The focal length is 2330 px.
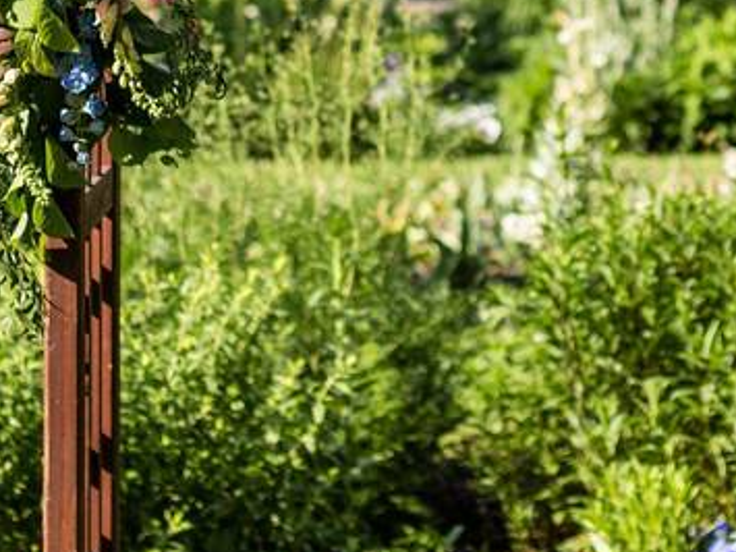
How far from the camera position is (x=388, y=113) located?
6.71 metres

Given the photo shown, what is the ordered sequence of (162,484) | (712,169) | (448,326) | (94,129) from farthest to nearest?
(712,169) > (448,326) > (162,484) > (94,129)

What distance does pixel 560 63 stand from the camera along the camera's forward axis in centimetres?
884

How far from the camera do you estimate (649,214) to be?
17.8 ft

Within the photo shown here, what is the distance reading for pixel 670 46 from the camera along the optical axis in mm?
9656

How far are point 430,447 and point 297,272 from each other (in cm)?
54

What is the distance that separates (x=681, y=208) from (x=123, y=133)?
2.45m

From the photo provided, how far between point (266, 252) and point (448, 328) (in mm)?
523

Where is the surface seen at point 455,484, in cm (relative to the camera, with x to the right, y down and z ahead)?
(22, 53, 592)

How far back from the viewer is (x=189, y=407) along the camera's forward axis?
4.95 m

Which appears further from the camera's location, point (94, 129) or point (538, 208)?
point (538, 208)

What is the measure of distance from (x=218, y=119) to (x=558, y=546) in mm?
1469

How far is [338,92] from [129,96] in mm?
3073

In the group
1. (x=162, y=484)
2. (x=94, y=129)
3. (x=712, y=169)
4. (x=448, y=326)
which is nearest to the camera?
(x=94, y=129)

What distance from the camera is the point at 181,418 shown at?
4944mm

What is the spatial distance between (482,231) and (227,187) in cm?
97

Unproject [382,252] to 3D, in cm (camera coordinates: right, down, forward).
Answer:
(4, -6, 611)

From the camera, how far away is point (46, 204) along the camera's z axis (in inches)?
126

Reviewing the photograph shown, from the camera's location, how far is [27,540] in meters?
4.84

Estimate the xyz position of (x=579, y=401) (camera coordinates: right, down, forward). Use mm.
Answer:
(494, 294, 5426)

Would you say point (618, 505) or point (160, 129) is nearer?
point (160, 129)

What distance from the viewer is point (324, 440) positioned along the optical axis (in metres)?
5.13

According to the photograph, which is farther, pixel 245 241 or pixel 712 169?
pixel 712 169
